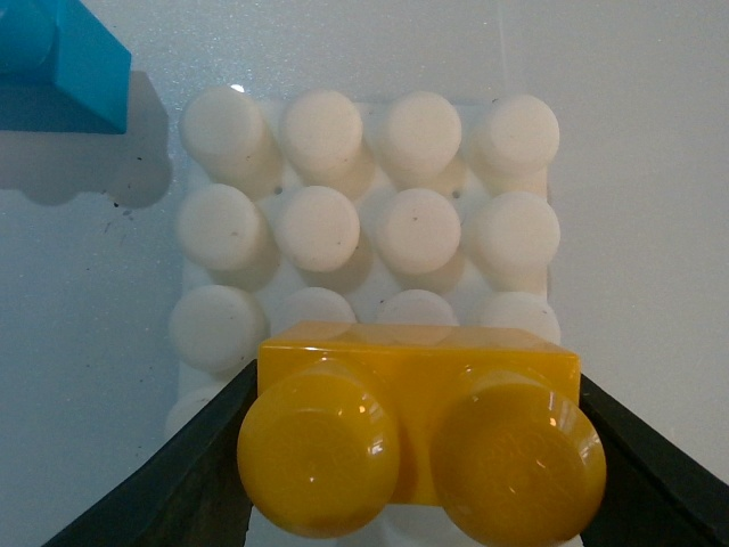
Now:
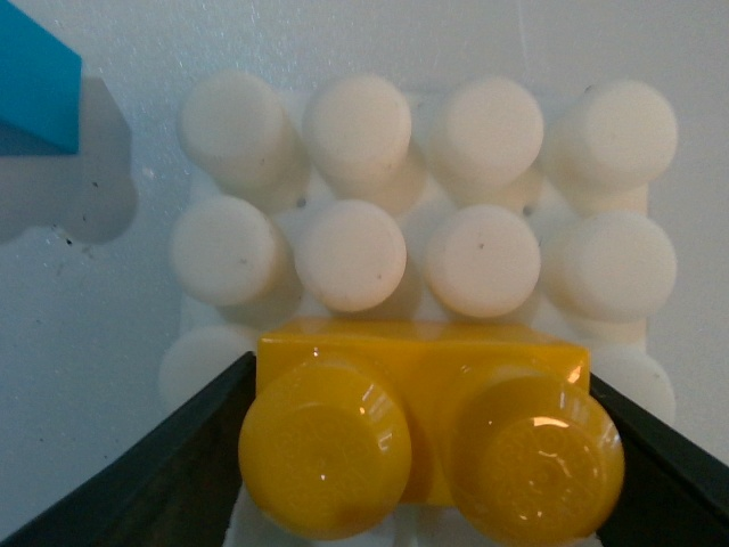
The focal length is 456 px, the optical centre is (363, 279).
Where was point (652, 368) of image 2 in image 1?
[541, 306]
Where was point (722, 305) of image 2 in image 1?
[605, 272]
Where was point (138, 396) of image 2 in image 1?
[155, 330]
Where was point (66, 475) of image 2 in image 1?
[94, 392]
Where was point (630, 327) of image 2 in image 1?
[532, 281]
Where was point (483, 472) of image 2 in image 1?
moved
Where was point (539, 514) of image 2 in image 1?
moved
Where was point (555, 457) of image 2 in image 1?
moved
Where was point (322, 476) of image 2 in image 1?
moved
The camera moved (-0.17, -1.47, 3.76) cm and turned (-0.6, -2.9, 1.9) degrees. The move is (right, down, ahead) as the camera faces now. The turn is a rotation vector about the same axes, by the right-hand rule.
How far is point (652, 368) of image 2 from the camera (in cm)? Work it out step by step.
Match in image 1: (541, 306)
Lens distortion: small
With the camera's turn undone = (541, 306) rotated by (0.6, 2.9, -1.9) degrees = (569, 295)
Shift in x = 569 - 652 = -83 px
Pixels from centre = 569 - 363 = 206 px
Depth = (focal length * move right - pixels from centre * move ahead) / shift = (456 * (-0.17) - 206 * 3.76) / (-83) = (-77.52 - 774.56) / (-83) = -852.08 / (-83) = 10.3 cm
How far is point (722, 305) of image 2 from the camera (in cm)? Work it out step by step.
Match in image 1: (605, 272)
Lens distortion: small
With the camera's turn undone = (605, 272) rotated by (0.6, 2.9, -1.9) degrees = (635, 258)
Shift in x = 635 - 722 = -87 px
Pixels from centre = 635 - 363 = 272 px
Depth = (focal length * move right - pixels from centre * move ahead) / shift = (456 * (-0.17) - 272 * 3.76) / (-87) = (-77.52 - 1022.72) / (-87) = -1100.24 / (-87) = 12.6 cm
